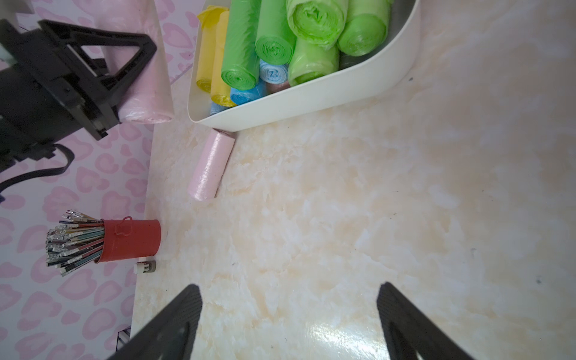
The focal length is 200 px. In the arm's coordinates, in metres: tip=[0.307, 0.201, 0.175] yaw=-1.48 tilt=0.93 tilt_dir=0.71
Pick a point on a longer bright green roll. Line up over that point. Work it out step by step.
Longer bright green roll: pixel (316, 18)
Spot straight below the gripper: (378, 262)
Offset right in the image ≈ -0.004 m
Offset up in the image ≈ 0.206 m
Image right, in the arm's axes = (cos(yaw), sin(yaw)) = (cos(-1.48), sin(-1.48)) = (0.091, -0.996)
Image up, in the arm's axes = (-sin(yaw), cos(yaw)) = (0.996, 0.091)
Move = offset right * image right + offset up * image up = -0.004 * (0.091, -0.996) + 0.206 * (0.996, 0.091) = (0.205, 0.023) m
New position = tip + move = (0.307, 0.201) + (0.205, 0.023) = (0.512, 0.224) m
Length of the move = sqrt(0.205^2 + 0.023^2) = 0.206 m
Already lined up (within 0.02 m)? 0.206 >= 0.02, so no
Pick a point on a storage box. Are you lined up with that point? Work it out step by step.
Storage box: pixel (357, 83)
Spot straight below the gripper: (378, 262)
Offset right in the image ≈ 0.012 m (as if seen from straight overhead; perspective puts the point's pixel left of the landing spot)
Offset up in the image ≈ 0.166 m
Image right, in the arm's axes = (cos(yaw), sin(yaw)) = (cos(-1.48), sin(-1.48)) = (0.091, -0.996)
Image up, in the arm's axes = (-sin(yaw), cos(yaw)) = (0.996, 0.091)
Move = offset right * image right + offset up * image up = 0.012 * (0.091, -0.996) + 0.166 * (0.996, 0.091) = (0.166, 0.003) m
New position = tip + move = (0.307, 0.201) + (0.166, 0.003) = (0.473, 0.204) m
Length of the move = sqrt(0.166^2 + 0.003^2) = 0.166 m
Lined up (within 0.02 m)? 0.166 >= 0.02, so no
